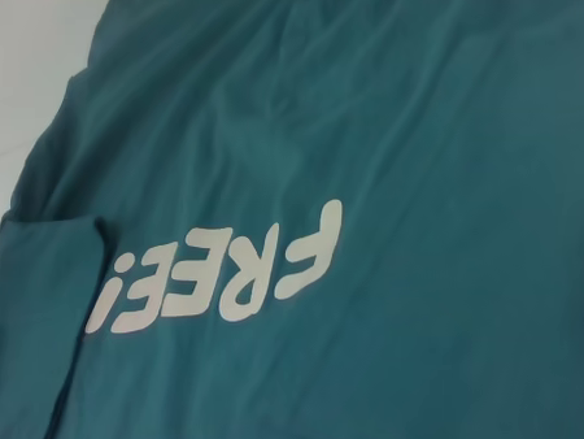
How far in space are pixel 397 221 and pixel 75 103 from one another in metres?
0.383

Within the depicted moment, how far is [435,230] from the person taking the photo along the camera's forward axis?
1.033 feet

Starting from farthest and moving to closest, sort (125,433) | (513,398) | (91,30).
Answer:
(91,30), (125,433), (513,398)

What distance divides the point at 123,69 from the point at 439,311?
16.03 inches

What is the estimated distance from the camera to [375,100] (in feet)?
1.285

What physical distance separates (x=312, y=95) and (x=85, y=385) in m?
0.195

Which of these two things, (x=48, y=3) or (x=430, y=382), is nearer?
(x=430, y=382)

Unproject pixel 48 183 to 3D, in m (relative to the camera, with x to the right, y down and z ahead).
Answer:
(-0.173, -0.025, 0.567)

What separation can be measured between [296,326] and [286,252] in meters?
0.047

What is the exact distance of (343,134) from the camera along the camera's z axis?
393 mm

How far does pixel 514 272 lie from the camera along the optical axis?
0.914ft

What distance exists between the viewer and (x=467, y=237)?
11.86 inches

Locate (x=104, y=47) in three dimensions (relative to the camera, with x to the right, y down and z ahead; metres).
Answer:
(-0.155, -0.143, 0.663)

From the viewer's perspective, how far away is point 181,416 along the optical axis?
350 mm

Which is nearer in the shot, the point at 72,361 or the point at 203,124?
the point at 72,361

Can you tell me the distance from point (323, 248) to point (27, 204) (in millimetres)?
275

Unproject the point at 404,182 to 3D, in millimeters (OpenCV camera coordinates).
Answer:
(49, -16, 343)

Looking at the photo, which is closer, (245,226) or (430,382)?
(430,382)

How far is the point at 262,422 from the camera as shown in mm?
315

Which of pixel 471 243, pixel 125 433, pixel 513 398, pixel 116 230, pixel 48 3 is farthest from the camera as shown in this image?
pixel 48 3

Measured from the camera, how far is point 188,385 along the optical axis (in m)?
0.359

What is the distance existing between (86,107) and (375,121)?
318 mm

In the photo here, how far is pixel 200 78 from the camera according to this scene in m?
0.530
